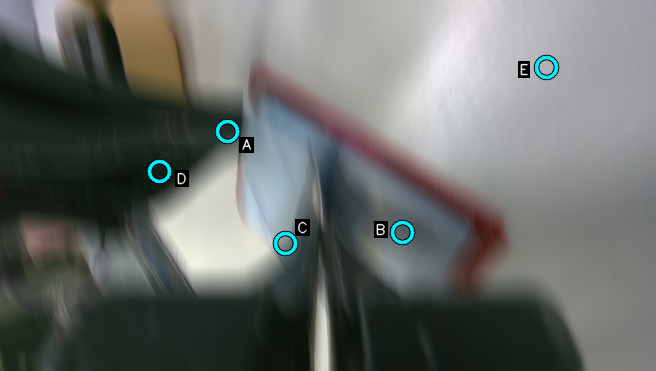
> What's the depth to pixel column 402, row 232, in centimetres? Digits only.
13.9
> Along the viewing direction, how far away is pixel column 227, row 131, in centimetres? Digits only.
18.3
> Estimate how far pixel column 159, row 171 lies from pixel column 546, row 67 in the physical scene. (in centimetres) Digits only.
17.9
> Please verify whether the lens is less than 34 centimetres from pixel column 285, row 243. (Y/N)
Y
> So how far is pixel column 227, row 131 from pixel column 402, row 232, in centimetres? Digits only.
10.9
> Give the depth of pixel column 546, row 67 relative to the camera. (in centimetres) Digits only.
10.1
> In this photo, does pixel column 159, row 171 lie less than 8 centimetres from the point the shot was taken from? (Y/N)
N
